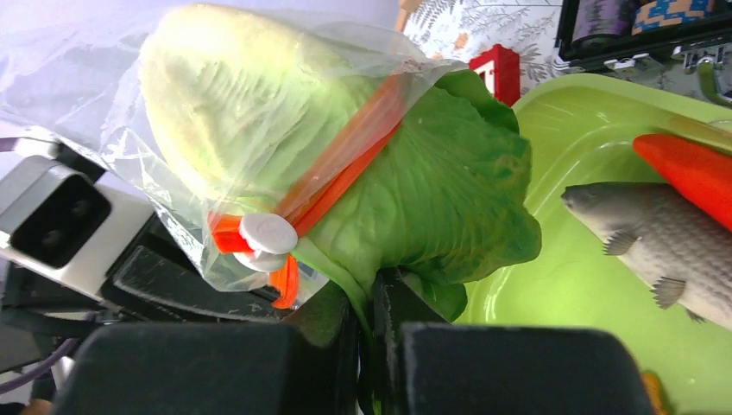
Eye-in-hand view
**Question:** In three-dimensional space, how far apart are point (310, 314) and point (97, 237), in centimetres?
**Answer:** 16.8 cm

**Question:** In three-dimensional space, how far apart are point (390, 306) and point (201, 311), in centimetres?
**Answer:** 14.4 cm

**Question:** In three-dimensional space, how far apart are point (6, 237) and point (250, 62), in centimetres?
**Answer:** 13.6 cm

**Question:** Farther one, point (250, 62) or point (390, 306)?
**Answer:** point (250, 62)

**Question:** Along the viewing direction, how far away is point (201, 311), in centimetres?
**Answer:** 19.3 cm

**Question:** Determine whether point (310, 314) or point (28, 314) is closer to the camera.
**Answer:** point (310, 314)

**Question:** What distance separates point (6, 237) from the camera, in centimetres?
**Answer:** 15.5 cm

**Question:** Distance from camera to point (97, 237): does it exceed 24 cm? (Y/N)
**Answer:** N

